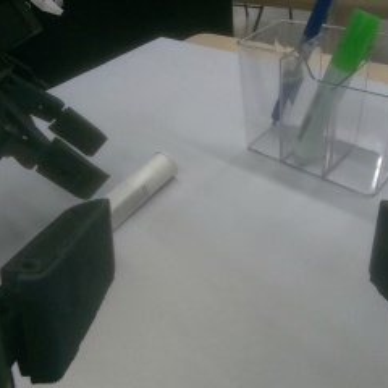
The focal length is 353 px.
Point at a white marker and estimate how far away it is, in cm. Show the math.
Pixel: (142, 188)
Edge pixels: (127, 177), (147, 199)
Size in the image = sqrt((147 - 127)^2 + (199 - 177)^2) = 30 px
Real size ≈ 2.4 cm
Depth = focal length * real size / size in the image = 353 * 2.4 / 30 = 28.2 cm
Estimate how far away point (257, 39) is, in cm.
28.9
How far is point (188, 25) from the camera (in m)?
1.249
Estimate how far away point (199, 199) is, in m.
0.297
